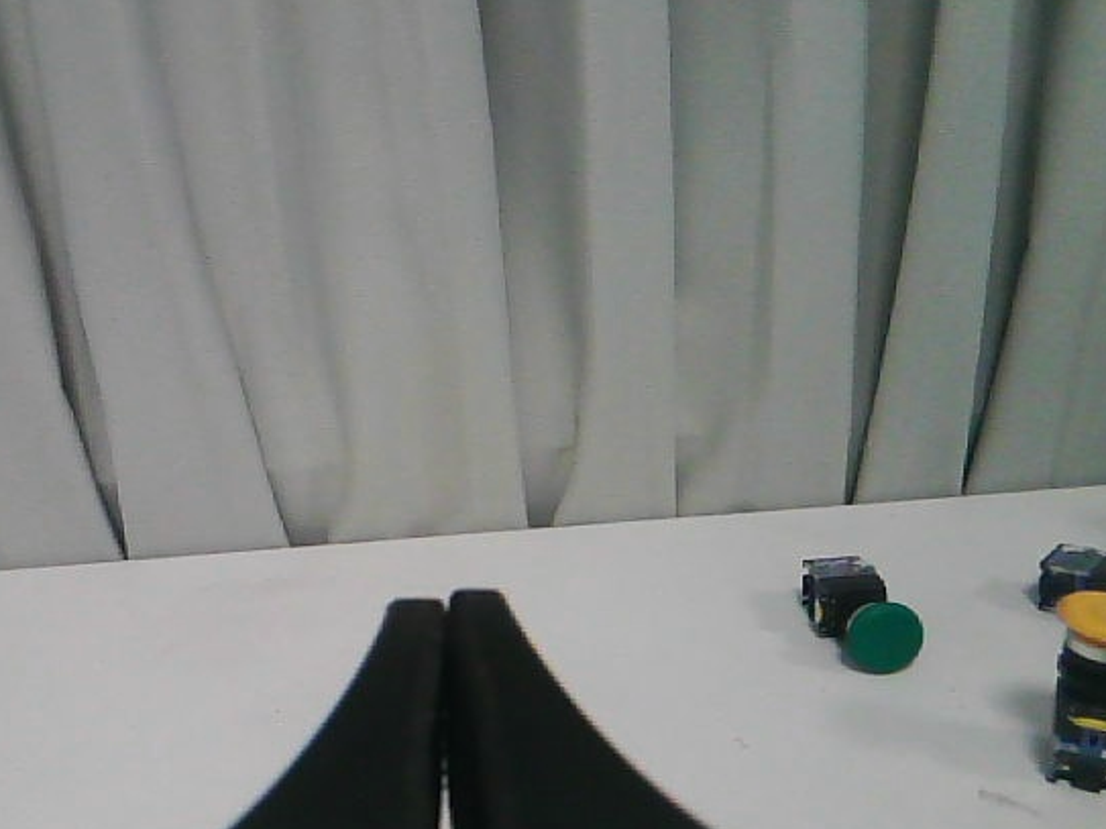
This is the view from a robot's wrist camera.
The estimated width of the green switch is 0.038 m.
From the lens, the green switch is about 0.503 m away.
